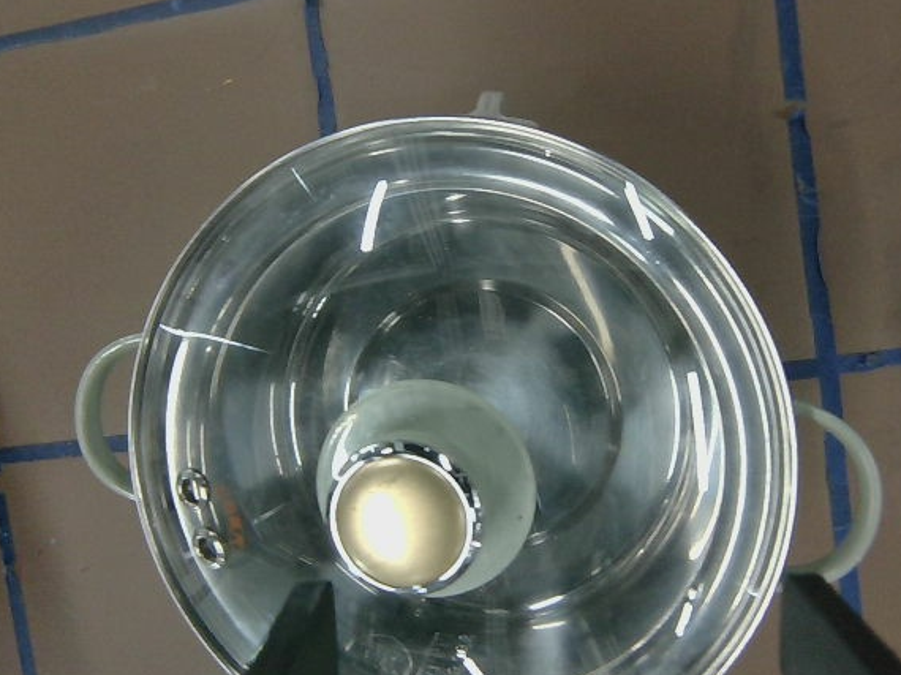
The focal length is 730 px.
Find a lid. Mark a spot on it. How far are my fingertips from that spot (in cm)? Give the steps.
Where the fingertips would meet: pixel (553, 598), depth ≈ 16.0 cm
Lid: pixel (650, 554), depth ≈ 31.0 cm
Forward = object depth − fingertip depth = 31.0 − 16.0 = 15.0 cm
Right of the fingertips ≈ 5.1 cm
Down from the fingertips ≈ 3.8 cm
Total distance = √(forward² + right² + down²) = √(15.0² + 5.1² + 3.8²) = 16.3 cm
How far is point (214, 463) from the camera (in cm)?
29.3
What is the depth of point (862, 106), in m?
0.36
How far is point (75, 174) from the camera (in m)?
0.42
